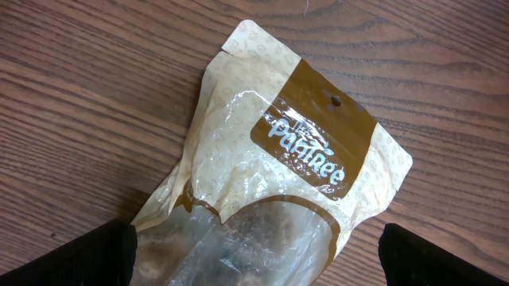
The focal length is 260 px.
Horizontally, the packet @ (292, 168) is offset from the gripper to the right.
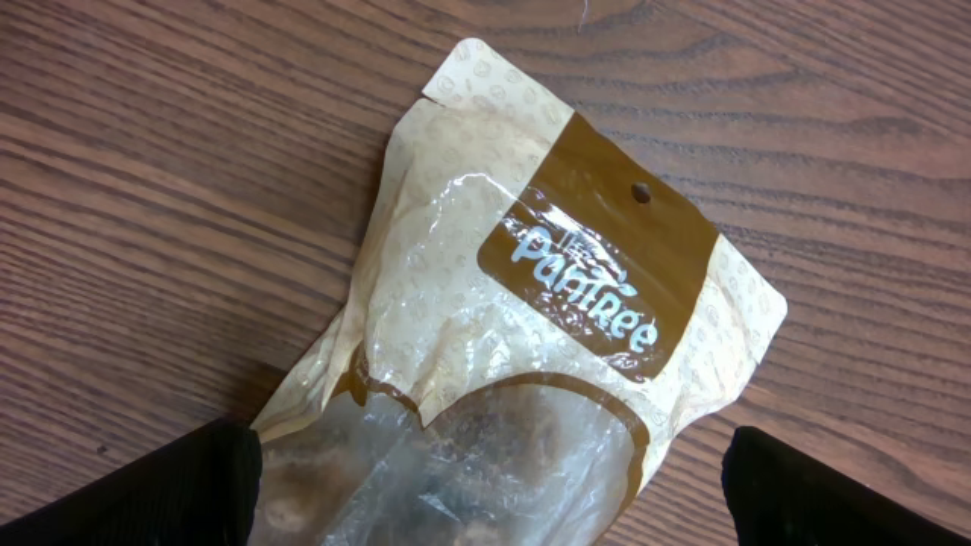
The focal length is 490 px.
Horizontally, the packet @ (557, 320) is offset from the gripper to the right.
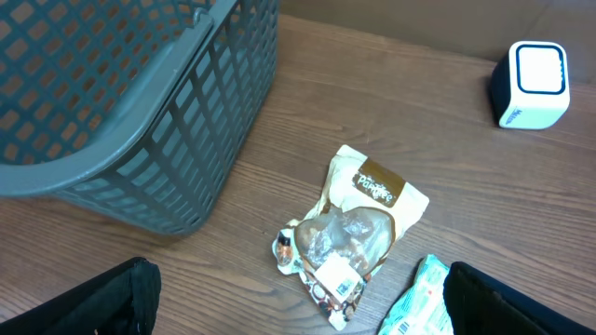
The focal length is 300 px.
Horizontally, the packet @ (331, 246) is offset from the gripper to the right.
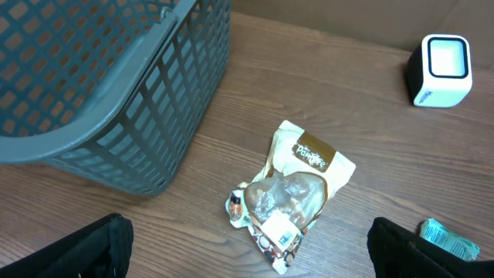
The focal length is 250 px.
Horizontally, the packet @ (273, 205) is offset from the gripper to the right.
